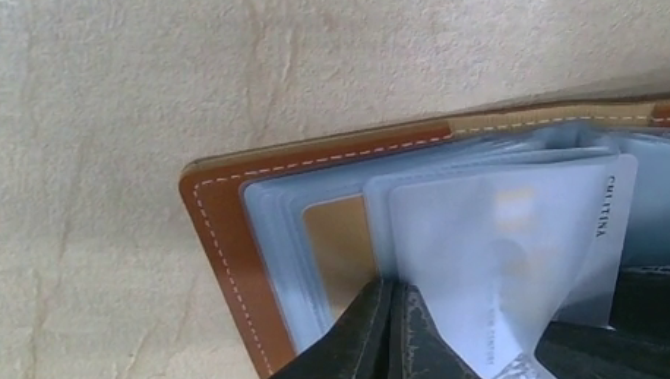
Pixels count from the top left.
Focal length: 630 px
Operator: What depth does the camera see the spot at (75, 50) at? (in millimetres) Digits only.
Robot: 118
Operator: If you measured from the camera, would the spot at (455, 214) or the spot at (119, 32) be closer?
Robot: spot at (119, 32)
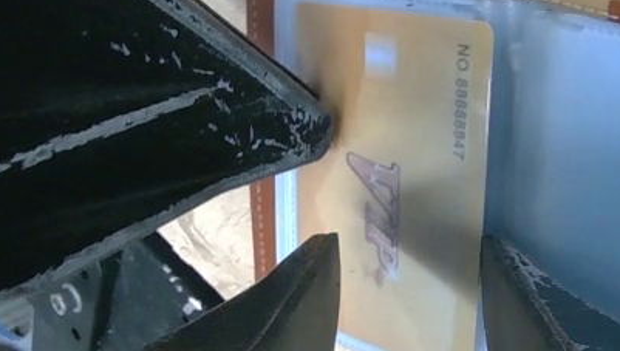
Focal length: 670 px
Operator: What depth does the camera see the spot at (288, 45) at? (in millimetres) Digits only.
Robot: 166
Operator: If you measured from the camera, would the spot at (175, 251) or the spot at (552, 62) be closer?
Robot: spot at (552, 62)
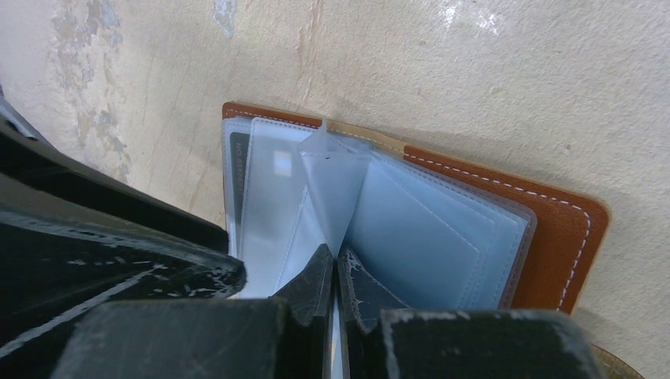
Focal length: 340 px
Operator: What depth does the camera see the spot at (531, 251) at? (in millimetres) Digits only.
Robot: 104
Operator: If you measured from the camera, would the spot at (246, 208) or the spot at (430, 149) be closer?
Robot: spot at (430, 149)
